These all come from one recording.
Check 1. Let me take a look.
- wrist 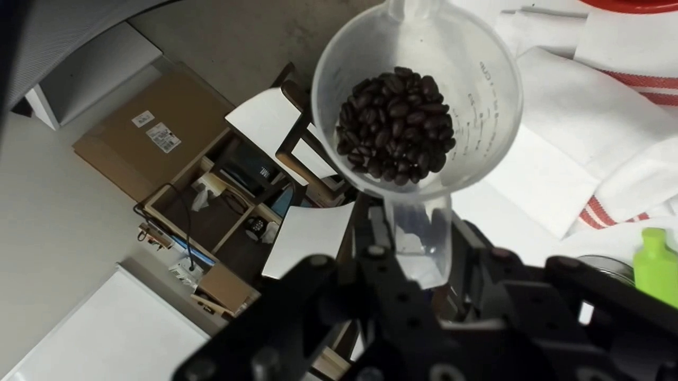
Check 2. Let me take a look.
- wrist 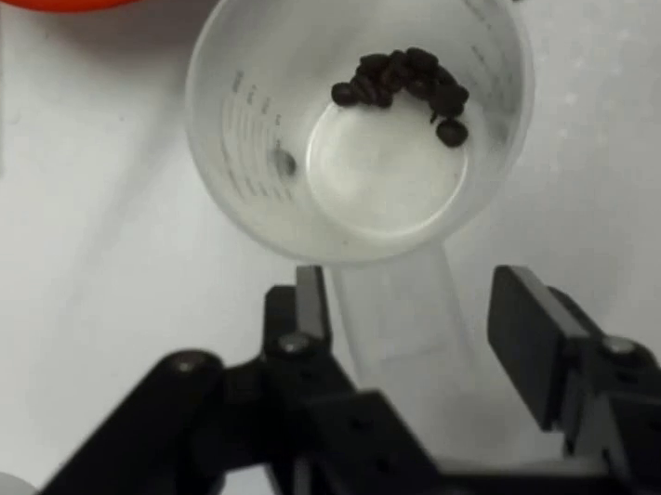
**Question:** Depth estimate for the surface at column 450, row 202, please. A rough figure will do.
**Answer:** 24 cm.

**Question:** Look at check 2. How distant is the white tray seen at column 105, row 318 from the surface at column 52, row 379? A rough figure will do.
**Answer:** 4 cm.

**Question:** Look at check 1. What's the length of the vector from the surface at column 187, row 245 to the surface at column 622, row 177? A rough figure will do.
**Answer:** 177 cm.

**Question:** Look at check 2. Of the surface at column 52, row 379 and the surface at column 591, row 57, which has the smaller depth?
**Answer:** The surface at column 591, row 57.

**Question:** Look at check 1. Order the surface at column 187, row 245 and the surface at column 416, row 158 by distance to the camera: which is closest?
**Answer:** The surface at column 416, row 158.

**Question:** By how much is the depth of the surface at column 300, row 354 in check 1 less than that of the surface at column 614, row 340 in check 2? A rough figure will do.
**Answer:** 3 cm.

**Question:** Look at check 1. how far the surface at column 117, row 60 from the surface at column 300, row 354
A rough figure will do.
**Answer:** 274 cm.

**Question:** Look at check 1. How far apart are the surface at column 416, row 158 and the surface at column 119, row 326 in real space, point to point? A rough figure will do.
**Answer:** 230 cm.

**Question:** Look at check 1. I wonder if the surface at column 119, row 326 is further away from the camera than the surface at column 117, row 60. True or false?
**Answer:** False.

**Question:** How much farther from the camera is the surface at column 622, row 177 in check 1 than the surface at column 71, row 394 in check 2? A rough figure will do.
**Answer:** 10 cm.

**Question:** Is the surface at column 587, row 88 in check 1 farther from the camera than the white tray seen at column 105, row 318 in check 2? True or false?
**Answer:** True.

